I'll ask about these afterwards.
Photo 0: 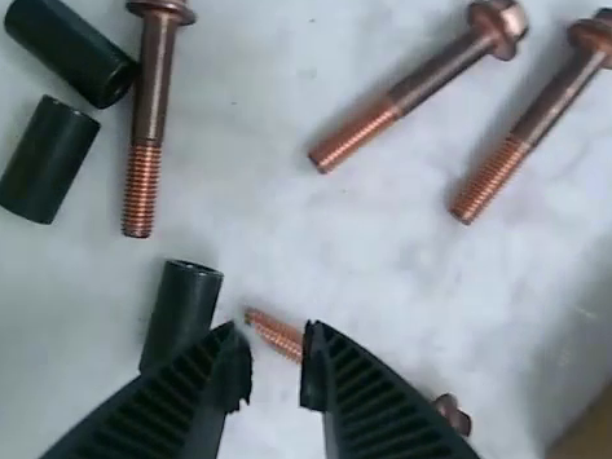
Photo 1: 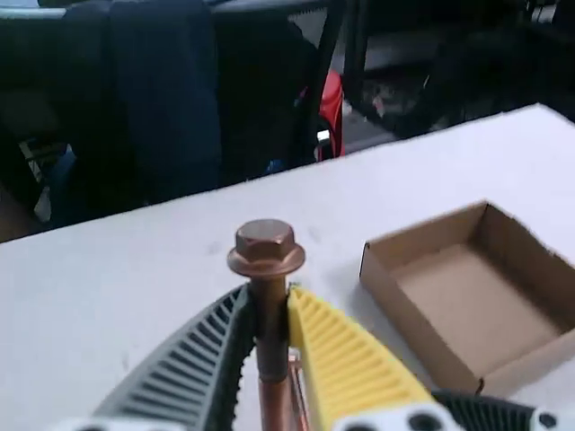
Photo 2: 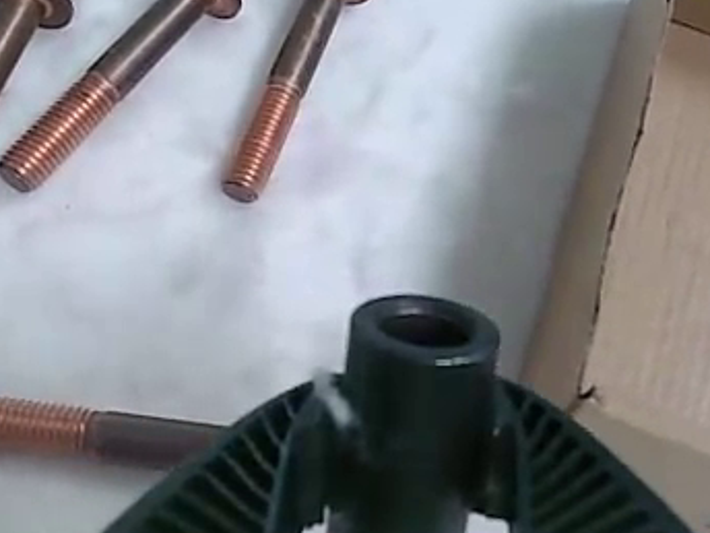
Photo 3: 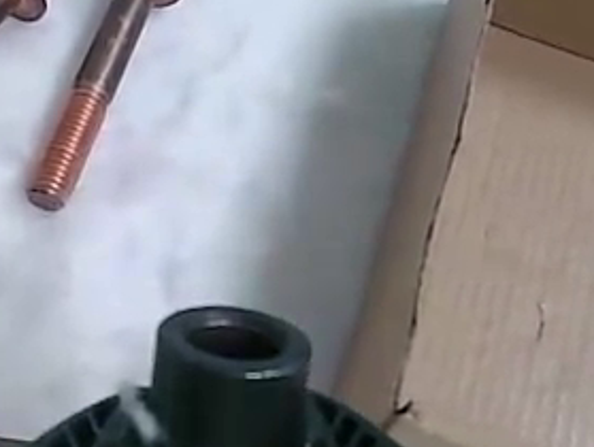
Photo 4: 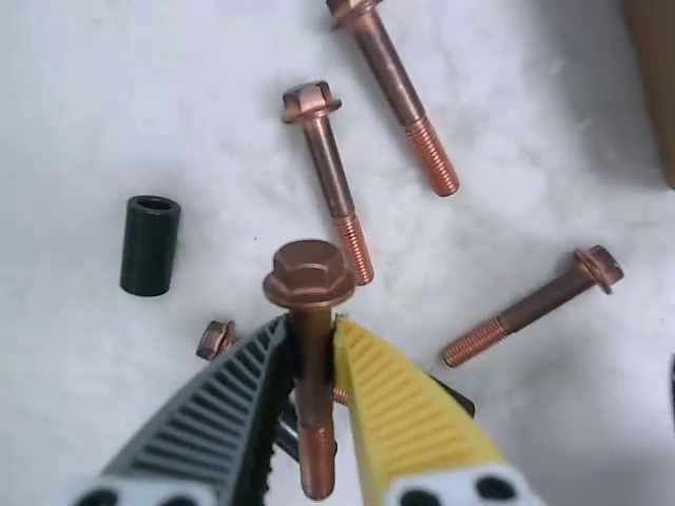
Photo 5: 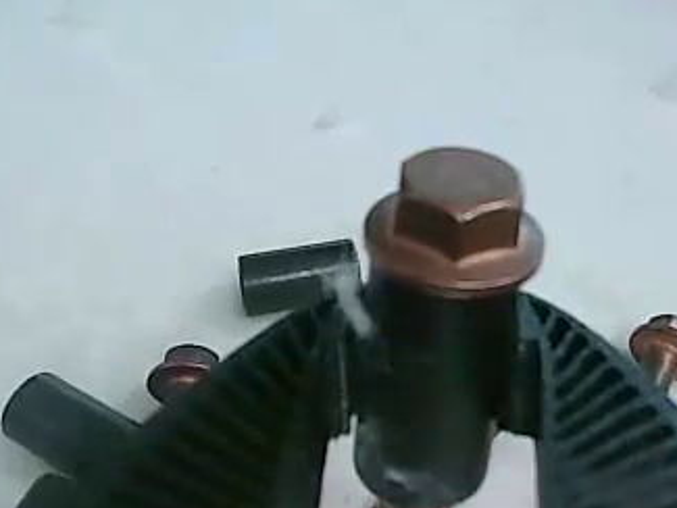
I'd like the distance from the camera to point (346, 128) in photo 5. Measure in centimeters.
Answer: 35.7 centimetres
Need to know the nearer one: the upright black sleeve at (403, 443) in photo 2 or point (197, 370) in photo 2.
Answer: the upright black sleeve at (403, 443) in photo 2
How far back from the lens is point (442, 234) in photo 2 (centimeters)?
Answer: 22.5 centimetres
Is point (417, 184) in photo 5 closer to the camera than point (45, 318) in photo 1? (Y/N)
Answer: Y
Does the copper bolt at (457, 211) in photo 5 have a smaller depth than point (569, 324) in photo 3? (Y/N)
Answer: Y
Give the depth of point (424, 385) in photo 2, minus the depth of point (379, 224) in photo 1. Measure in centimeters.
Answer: -33.3 centimetres
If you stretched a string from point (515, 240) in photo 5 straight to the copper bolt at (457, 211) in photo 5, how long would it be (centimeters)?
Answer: 1.0 centimetres
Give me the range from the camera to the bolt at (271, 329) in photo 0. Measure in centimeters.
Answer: 17.9 centimetres
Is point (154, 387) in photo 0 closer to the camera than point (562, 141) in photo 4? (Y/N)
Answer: Y
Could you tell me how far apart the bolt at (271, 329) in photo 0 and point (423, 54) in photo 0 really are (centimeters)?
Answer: 10.0 centimetres
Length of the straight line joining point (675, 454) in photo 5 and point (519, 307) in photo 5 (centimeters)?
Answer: 3.4 centimetres
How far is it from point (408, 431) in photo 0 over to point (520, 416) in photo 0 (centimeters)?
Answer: 11.6 centimetres
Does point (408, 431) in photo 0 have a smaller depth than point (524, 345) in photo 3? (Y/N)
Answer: Y
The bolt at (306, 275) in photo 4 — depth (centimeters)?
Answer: 11.4 centimetres
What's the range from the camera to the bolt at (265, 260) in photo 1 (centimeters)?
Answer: 11.5 centimetres
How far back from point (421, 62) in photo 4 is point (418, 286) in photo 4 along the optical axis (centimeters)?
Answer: 3.1 centimetres
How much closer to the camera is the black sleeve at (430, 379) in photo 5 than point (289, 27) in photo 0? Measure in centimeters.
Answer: 6.6 centimetres
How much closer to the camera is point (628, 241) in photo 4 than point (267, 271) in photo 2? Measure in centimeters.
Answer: 3.5 centimetres
